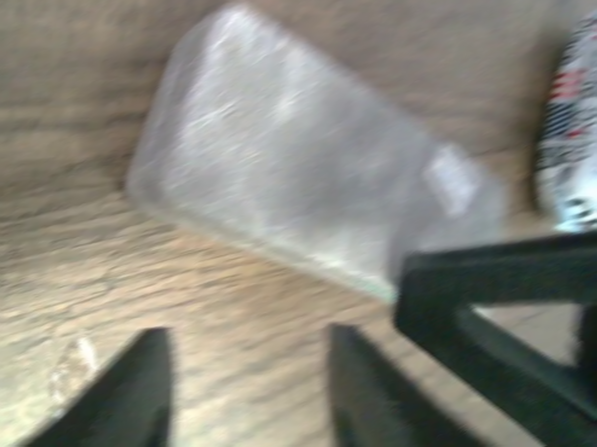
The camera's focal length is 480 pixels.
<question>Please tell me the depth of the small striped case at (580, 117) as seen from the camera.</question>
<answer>approximately 0.282 metres</answer>
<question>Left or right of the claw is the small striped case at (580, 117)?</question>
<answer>right</answer>
